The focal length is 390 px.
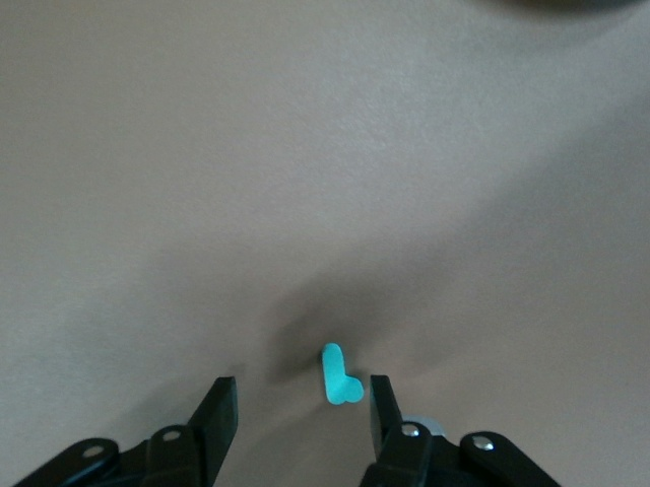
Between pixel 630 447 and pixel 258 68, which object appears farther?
pixel 630 447

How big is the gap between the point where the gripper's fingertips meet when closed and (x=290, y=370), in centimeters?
1.8

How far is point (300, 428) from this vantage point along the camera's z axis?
181mm

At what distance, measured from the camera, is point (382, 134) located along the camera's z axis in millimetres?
176

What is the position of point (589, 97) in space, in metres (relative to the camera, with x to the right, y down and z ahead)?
(0.121, -0.070, 0.181)

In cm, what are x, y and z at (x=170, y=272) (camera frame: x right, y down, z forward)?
(-7.0, 1.1, 17.3)

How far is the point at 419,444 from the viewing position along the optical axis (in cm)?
10.7

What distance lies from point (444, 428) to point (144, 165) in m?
0.18

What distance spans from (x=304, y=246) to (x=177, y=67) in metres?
0.10

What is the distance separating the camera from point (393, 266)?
0.18 m

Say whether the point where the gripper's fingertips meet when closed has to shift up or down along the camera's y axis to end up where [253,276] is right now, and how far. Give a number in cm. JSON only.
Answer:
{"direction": "up", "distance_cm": 5.0}

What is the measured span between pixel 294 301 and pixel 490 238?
95 millimetres

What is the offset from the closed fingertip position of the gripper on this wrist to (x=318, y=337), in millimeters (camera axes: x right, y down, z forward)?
(6, -22, 15)

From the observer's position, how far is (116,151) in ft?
0.56

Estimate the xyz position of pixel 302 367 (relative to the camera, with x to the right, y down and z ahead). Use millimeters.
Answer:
(-12, 55, 180)

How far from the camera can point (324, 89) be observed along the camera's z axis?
0.17m

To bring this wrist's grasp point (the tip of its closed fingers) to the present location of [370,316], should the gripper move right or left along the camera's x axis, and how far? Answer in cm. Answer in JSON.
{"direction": "right", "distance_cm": 3.0}

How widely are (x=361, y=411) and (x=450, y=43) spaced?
17.3cm

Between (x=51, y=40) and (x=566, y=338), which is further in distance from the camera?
(x=566, y=338)

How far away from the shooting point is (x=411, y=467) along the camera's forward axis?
0.305 ft

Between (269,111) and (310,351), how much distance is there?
10.9cm

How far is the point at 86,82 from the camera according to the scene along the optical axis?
0.547 feet

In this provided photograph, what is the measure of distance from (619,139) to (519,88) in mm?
54

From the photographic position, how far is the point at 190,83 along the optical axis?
169mm
